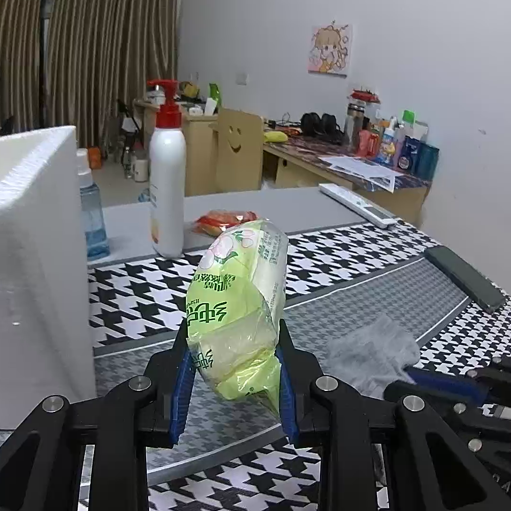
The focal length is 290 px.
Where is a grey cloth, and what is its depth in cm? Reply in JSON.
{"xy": [371, 357], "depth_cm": 15.8}
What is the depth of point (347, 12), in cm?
106.1
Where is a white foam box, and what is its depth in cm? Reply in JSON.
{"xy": [8, 226], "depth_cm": 8.0}
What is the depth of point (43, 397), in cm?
12.7
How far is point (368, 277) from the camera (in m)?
0.35
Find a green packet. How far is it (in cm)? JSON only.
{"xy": [236, 293], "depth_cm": 10.8}
